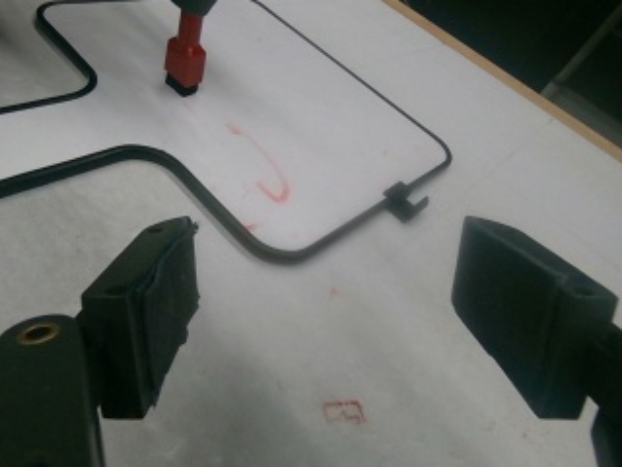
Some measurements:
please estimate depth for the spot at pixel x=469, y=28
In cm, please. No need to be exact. Approx. 162 cm
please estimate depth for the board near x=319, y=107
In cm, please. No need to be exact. Approx. 24 cm
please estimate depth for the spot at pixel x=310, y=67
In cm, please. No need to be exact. Approx. 27 cm
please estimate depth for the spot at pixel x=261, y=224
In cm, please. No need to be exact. Approx. 17 cm
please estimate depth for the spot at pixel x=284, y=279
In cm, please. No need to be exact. Approx. 16 cm
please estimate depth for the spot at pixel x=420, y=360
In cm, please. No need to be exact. Approx. 16 cm
